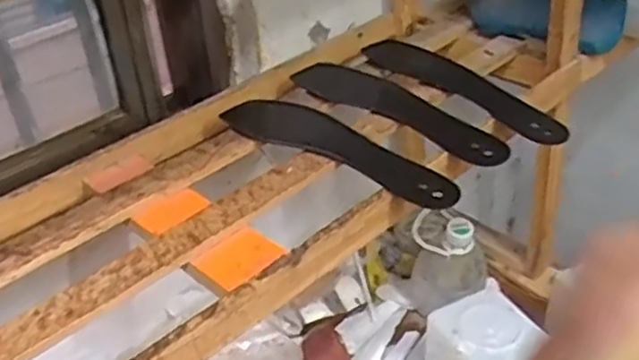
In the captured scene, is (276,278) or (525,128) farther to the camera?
(525,128)

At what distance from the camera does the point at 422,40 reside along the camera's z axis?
2.958ft

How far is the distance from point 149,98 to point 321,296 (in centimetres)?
35.7

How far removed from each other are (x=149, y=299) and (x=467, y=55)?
494 mm

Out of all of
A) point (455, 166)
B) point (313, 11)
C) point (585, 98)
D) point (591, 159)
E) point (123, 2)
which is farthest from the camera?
point (591, 159)

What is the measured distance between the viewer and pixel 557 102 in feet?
2.790

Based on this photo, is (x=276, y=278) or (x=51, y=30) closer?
(x=276, y=278)

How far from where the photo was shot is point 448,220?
0.840 meters

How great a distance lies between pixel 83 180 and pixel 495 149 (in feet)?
1.305

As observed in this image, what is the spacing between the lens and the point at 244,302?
509mm

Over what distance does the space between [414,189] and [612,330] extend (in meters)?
0.493

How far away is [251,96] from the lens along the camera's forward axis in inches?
30.66

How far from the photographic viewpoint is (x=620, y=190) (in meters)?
1.469

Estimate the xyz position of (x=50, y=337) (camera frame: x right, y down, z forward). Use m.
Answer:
(-0.194, 0.113, 0.493)

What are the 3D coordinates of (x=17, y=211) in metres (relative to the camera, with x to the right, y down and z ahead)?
(-0.279, 0.029, 0.633)

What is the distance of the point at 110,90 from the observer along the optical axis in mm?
874

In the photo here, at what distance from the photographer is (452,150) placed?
64.4 centimetres

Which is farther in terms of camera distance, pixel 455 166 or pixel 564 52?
pixel 564 52

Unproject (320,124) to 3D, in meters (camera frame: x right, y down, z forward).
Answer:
(0.001, -0.057, 0.703)

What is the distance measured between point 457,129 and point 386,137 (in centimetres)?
7.0

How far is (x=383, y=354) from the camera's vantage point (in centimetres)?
85.9

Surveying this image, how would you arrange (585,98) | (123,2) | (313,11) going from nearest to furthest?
(123,2) < (313,11) < (585,98)

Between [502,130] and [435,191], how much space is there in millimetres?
126
